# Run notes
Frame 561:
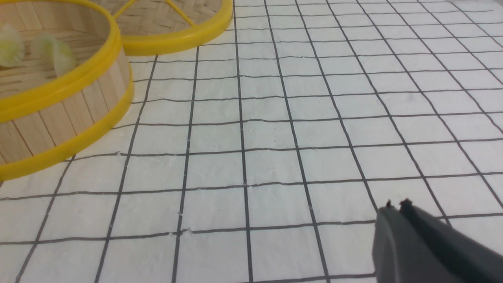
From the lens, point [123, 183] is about 28 cm away.
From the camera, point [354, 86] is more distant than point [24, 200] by 11 cm.
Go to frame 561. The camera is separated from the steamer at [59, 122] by 28 cm.
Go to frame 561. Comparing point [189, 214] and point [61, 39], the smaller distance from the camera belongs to point [189, 214].
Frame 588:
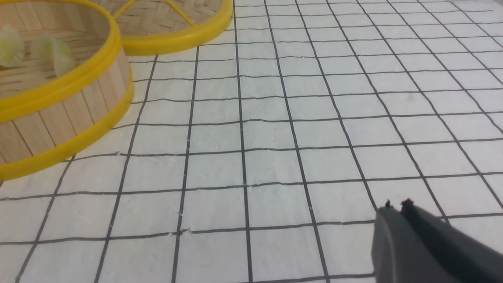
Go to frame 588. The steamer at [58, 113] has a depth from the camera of 28 cm.
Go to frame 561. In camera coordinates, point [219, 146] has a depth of 31 cm.
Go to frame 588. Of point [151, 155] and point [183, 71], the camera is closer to point [151, 155].
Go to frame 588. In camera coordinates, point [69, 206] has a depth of 26 cm.
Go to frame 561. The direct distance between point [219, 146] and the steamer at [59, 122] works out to 13 cm.
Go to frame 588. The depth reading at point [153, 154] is 30 cm.
